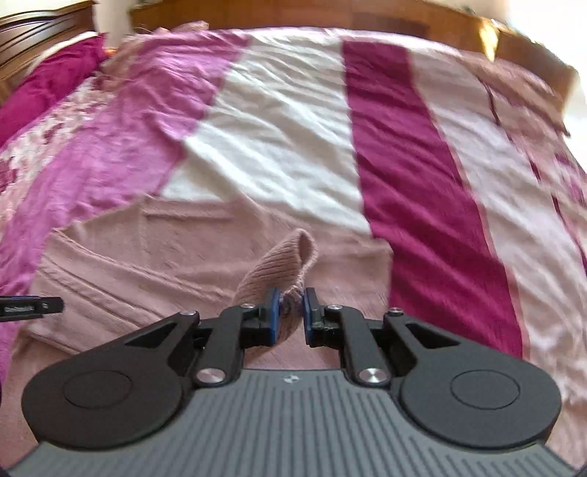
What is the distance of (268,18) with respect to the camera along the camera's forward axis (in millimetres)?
1623

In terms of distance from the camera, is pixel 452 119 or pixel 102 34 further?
pixel 102 34

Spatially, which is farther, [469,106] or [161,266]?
[469,106]

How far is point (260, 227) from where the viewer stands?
12.71 inches

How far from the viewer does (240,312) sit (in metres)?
0.094

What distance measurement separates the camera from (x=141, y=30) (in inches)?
61.16

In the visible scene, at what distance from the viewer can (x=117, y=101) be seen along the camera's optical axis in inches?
25.00

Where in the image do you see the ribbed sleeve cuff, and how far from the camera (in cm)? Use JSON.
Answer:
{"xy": [282, 262], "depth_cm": 14.6}

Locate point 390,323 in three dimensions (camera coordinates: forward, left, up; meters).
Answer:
(0.084, -0.033, -0.031)

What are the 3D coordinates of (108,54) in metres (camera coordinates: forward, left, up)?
(0.829, 0.824, 0.781)

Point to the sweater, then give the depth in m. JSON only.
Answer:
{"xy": [146, 257], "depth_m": 0.309}

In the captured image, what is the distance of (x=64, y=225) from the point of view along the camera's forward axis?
0.340 metres

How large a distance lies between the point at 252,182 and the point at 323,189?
97 millimetres

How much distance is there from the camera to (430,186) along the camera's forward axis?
37.1 centimetres

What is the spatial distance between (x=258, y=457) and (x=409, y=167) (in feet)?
1.409

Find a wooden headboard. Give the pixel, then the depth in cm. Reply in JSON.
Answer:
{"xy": [330, 18], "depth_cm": 160.4}

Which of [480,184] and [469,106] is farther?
[469,106]

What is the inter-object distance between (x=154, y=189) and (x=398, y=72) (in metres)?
0.652

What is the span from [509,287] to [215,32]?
1075 millimetres

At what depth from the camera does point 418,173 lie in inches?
15.27
